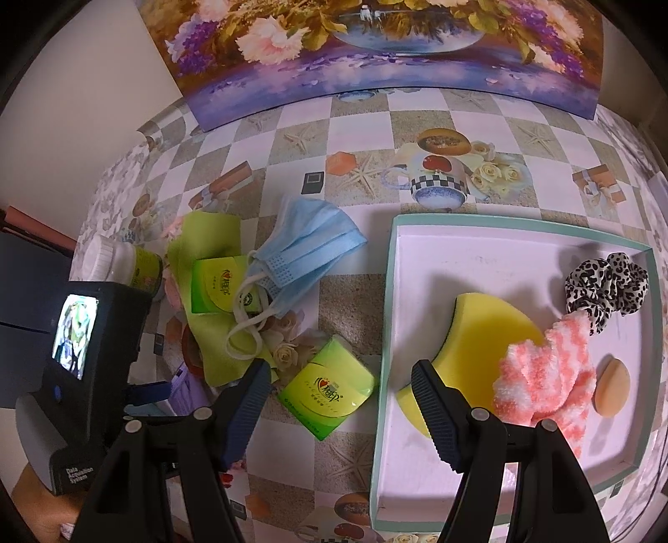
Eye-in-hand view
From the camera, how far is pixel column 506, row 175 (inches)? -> Approximately 7.0in
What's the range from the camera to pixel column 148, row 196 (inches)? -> Approximately 11.8in
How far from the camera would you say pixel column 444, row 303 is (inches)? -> Approximately 6.8in
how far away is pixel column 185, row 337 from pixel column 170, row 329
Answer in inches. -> Approximately 1.8in
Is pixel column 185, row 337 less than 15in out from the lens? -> Yes
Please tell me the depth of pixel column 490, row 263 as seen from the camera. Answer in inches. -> Approximately 6.6in
